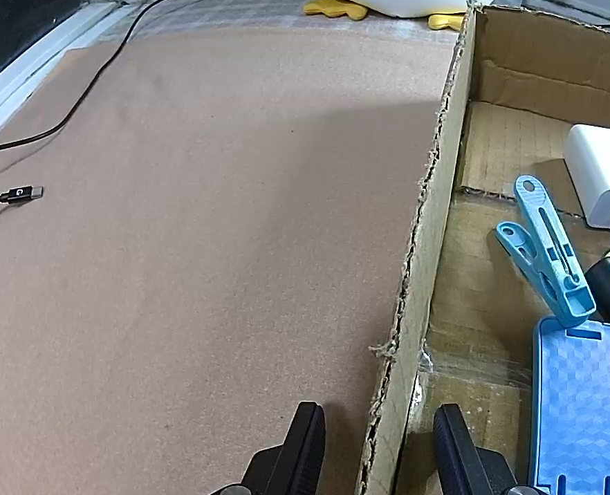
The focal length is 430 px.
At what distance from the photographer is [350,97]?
237mm

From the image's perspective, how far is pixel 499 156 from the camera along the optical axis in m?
0.19

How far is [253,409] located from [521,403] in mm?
90

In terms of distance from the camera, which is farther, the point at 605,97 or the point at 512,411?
the point at 605,97

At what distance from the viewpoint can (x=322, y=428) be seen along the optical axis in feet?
0.37

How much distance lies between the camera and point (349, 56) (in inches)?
10.64

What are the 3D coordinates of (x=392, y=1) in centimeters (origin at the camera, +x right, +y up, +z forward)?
(5.9, 19.7, 29.2)

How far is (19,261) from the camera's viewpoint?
0.656 feet

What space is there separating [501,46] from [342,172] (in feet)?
0.37

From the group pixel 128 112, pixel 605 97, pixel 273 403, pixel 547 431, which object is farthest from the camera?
pixel 128 112

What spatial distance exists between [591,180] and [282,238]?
0.436 feet

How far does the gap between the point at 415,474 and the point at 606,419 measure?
2.55 inches

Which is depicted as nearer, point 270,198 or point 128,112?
point 270,198

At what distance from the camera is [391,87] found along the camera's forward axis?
0.24 metres

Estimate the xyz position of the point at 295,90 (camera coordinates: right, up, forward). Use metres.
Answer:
(-0.008, 0.096, 0.249)

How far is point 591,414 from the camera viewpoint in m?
0.10

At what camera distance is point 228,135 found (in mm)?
229

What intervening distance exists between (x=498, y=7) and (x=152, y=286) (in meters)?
0.21

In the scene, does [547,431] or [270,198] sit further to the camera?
[270,198]

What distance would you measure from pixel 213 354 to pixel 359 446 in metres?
0.06

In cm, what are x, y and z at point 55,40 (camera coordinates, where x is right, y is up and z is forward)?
(-29.0, 24.0, 38.1)

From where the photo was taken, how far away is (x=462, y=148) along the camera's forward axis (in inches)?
7.48

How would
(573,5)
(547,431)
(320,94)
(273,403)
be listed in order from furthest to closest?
(573,5), (320,94), (273,403), (547,431)
